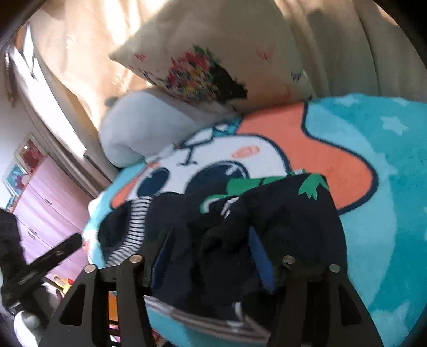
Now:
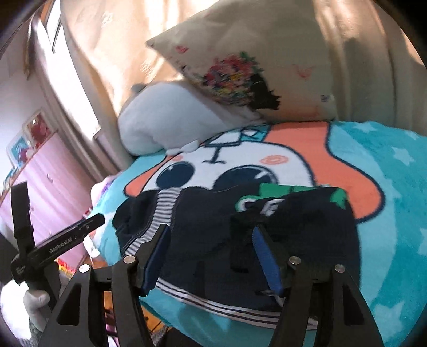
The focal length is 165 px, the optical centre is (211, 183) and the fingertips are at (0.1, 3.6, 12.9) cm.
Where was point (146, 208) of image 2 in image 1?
[125, 219]
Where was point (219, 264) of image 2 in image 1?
[194, 272]
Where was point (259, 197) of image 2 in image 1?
[224, 196]
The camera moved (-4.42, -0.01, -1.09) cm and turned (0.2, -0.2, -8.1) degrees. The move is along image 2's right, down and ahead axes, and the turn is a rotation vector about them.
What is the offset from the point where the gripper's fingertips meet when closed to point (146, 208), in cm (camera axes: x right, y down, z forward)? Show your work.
In image 1: (125, 219)
Lens distortion: too large to triangulate
Estimated depth ≈ 24.8 cm
Right of the camera ≈ -10.3 cm
Down from the camera ≈ 4.0 cm
From the fingertips = (right, down, depth) − fingertips = (-10.3, 4.0, 24.8) − (0.1, 3.6, 12.9) = (-10.4, 0.4, 11.9) cm
Between the fingers? no
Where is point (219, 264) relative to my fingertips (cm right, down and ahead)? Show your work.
In image 1: (194, 272)
Lens distortion: too large to triangulate
Estimated depth ≈ 15.1 cm
Right of the camera ≈ 0.9 cm
Down from the camera ≈ 8.2 cm
From the fingertips = (right, down, depth) − fingertips = (0.9, 8.2, 15.1) − (0.1, 3.6, 12.9) = (0.8, 4.6, 2.2) cm
Between the fingers? no
